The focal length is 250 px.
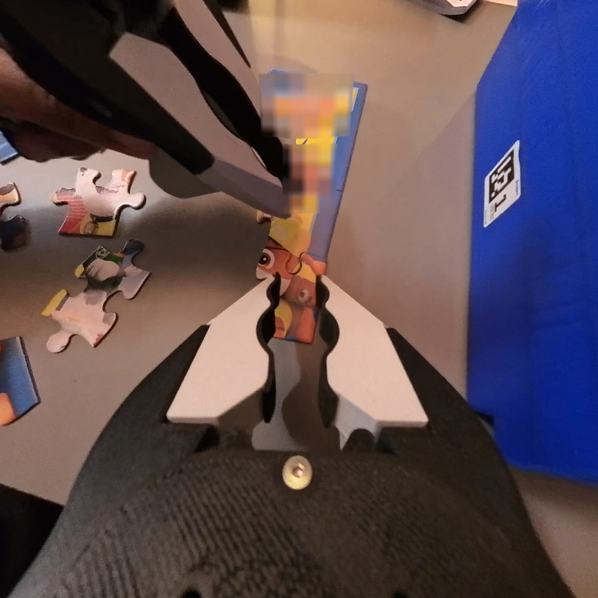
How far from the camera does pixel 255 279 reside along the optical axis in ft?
0.559

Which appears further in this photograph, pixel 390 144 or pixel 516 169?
pixel 390 144

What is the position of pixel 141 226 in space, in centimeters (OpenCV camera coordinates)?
(-11.4, -5.3, 18.2)

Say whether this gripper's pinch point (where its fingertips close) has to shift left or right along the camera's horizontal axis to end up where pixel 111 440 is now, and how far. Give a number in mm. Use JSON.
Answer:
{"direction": "left", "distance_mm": 44}

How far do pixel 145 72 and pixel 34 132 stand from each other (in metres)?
0.075

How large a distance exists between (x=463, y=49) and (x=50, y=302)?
39.9 cm

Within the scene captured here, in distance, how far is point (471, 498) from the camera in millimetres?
50

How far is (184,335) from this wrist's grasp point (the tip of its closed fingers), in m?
0.082

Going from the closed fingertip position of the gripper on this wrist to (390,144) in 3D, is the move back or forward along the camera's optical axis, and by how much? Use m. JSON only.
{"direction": "forward", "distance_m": 0.050}

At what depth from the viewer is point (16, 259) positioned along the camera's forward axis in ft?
0.574

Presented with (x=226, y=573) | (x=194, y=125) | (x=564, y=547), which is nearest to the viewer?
(x=226, y=573)

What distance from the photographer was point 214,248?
0.581 ft

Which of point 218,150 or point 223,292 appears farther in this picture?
point 223,292

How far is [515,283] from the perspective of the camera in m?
0.121

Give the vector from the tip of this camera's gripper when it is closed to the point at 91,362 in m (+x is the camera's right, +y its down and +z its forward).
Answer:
(-0.128, 0.054, 0.003)

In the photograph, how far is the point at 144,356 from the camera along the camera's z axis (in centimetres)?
15.6

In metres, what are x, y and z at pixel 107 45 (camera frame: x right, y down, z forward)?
(-0.058, -0.077, 0.076)

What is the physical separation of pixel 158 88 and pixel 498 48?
0.826 feet

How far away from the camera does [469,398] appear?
0.471 ft

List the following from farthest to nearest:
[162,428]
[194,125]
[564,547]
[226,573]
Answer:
[564,547]
[194,125]
[162,428]
[226,573]

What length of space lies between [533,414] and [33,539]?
0.268m

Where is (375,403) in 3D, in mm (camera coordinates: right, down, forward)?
(20, 28, 67)

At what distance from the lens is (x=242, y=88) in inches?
4.71

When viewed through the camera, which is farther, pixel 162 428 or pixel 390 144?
pixel 390 144

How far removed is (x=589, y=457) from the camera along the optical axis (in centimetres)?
7.3

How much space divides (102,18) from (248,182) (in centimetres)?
6.4

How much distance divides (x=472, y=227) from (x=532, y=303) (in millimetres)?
90
